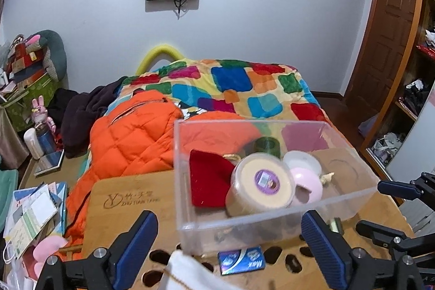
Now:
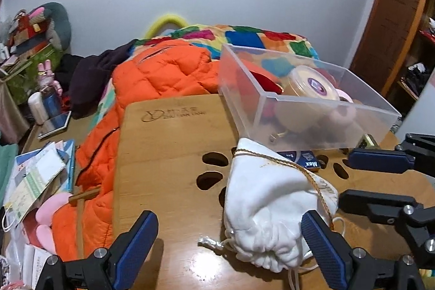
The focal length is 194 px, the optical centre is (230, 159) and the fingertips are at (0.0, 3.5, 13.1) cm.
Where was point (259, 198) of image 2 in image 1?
out of view
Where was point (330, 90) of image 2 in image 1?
[286, 181]
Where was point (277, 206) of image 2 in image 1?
out of view
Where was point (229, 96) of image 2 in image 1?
[179, 186]
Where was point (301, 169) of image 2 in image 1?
out of view
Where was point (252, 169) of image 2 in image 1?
out of view
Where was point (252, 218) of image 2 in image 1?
out of view
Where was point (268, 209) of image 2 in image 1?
out of view
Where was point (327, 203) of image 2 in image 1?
out of view
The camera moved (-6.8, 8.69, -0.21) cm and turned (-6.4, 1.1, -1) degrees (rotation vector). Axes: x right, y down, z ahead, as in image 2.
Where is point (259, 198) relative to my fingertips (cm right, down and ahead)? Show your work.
Same point in image 1: out of view, so can't triangulate
Depth by eye ≈ 11.6 cm
Right of the camera = (x - centre x) * depth / focal length = (259 - 230) * 11.6 / 194 = 1.7 cm
Down from the camera = (y - centre y) * depth / focal length = (198 - 159) * 11.6 / 194 = 2.3 cm
Offset = (right, down, depth) - fingertips = (1.7, 2.3, 11.6) - (0.0, 3.5, 13.1) = (1.7, -1.2, -1.5) cm
Would the fingertips close on that exact spot? maybe
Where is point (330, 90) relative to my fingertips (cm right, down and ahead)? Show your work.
Same point in image 1: (286, 181)
Lens distortion: too large to triangulate
Depth by eye ≈ 20.9 cm
Right of the camera ≈ 12.6 cm
Down from the camera ≈ -8.7 cm
Offset = (right, down, depth) - fingertips = (12.6, -8.7, 20.9) - (0.0, 3.5, 13.1) = (12.6, -12.2, 7.8) cm
Would the fingertips close on that exact spot? no
